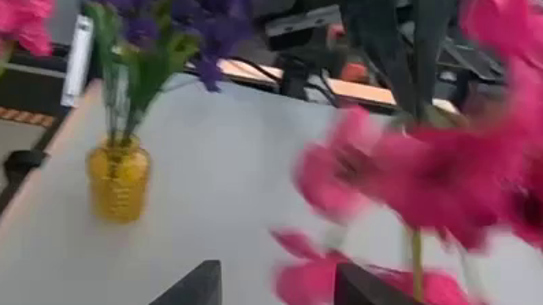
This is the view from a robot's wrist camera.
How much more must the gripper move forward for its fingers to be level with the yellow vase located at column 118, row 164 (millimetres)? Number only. 385
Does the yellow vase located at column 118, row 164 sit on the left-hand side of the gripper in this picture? yes
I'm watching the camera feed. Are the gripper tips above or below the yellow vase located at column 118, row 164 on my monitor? below
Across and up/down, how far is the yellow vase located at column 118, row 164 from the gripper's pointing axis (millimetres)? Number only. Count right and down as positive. (-149, 82)
